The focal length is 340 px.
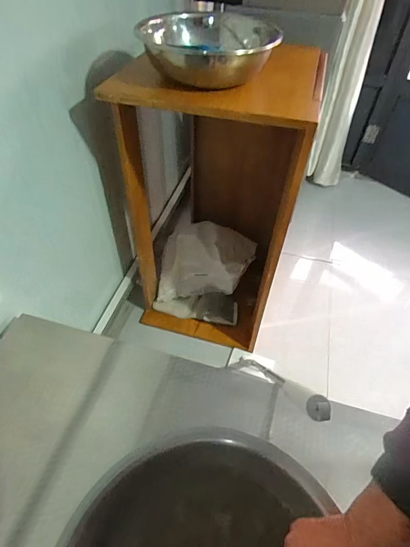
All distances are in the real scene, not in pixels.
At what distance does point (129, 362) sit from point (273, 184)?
4.087 ft

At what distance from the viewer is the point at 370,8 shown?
1.480 m

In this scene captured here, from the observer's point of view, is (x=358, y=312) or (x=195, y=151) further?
(x=358, y=312)

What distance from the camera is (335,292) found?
7.367 ft

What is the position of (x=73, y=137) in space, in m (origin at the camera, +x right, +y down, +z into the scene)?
(-0.341, -0.353, 0.870)

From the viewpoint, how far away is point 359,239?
2.197m

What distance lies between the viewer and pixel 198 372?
631mm

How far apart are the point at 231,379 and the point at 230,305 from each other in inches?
29.79

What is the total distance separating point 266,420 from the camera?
58.5cm

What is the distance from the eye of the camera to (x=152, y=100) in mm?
687

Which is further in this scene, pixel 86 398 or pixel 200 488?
pixel 86 398

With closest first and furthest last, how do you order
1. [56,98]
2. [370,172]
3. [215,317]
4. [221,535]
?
1. [221,535]
2. [56,98]
3. [215,317]
4. [370,172]

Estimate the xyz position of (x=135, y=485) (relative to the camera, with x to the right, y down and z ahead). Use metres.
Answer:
(-0.101, 0.305, 0.484)

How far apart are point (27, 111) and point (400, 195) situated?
2.055 m

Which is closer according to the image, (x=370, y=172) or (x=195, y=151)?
(x=195, y=151)

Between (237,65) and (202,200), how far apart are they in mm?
1084

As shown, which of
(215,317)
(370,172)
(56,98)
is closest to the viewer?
(56,98)

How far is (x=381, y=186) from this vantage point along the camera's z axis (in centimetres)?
208.5

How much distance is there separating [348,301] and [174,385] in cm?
186.6

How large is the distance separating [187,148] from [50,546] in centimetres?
137.2

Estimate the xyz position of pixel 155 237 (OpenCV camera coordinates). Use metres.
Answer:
(-0.250, -0.186, 1.709)

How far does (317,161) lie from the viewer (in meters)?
2.011

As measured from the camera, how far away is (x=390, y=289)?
2107 millimetres
